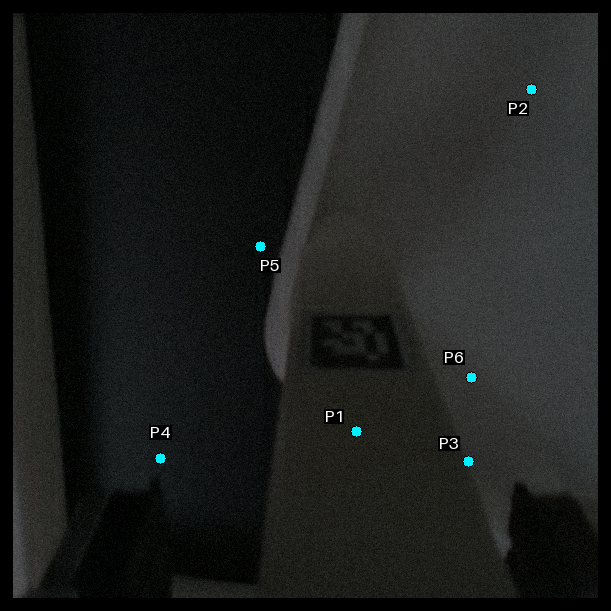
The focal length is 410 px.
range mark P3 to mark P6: 2.4 cm
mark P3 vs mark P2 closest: Mark P2
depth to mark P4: 20.1 cm
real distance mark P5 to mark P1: 11.4 cm
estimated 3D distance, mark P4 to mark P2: 18.7 cm
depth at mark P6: 18.6 cm
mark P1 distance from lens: 7.4 cm
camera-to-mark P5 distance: 18.1 cm
